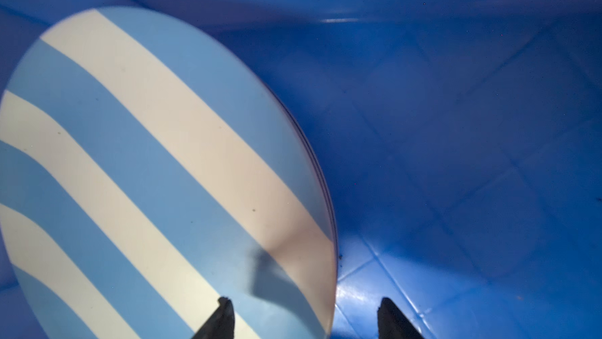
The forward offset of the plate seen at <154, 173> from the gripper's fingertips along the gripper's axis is 1.4 in.
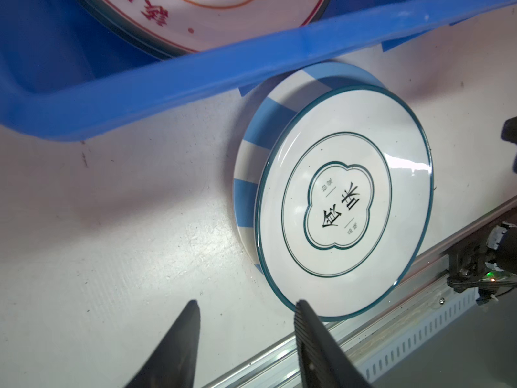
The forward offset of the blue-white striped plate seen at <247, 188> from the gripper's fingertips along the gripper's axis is 3.8 in.
